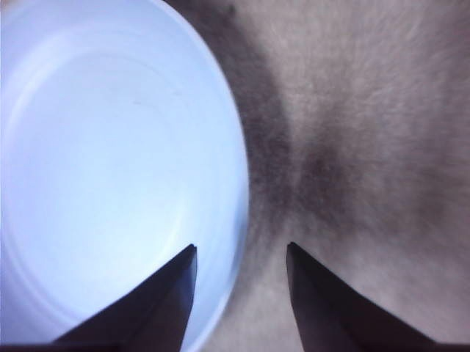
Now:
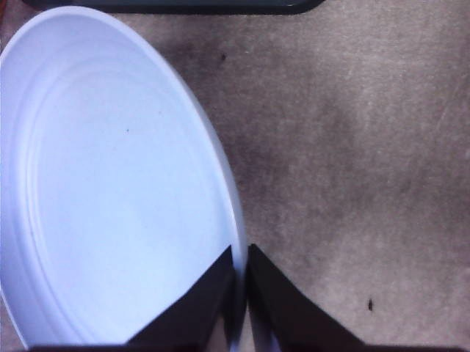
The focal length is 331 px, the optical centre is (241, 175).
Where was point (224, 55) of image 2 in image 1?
[233, 7]
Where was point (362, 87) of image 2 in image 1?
[432, 51]
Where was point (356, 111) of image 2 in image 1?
[422, 86]
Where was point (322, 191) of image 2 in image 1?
[369, 197]
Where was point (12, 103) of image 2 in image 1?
out of view
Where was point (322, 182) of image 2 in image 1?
[368, 184]
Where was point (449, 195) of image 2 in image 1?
out of view
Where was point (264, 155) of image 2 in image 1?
[287, 146]
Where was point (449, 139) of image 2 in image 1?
out of view
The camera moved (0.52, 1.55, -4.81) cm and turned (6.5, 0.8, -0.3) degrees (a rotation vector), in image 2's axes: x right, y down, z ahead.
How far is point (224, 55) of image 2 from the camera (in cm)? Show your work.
In image 1: (233, 7)
Lens distortion: small
With the camera's turn undone = (233, 7) rotated by (-6.5, -0.8, 0.3) degrees = (230, 52)
Disparity in x = 230 − 224 = 6 px, too small to triangulate
Depth ≈ 21.2 cm
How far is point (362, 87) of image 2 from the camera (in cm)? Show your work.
In image 1: (432, 51)
Lens distortion: small
With the camera's turn undone = (432, 51) rotated by (-6.5, -0.8, 0.3) degrees = (420, 94)
Disparity in x = 420 − 362 = 58 px
Pixels from centre = 420 − 241 = 179 px
Depth = (focal length × move right − pixels from centre × move ahead) / disparity = (331 × 0.52 − 179 × (-4.81)) / 58 = (172.12 − (-860.99)) / 58 = 1033.11 / 58 = 17.8 cm
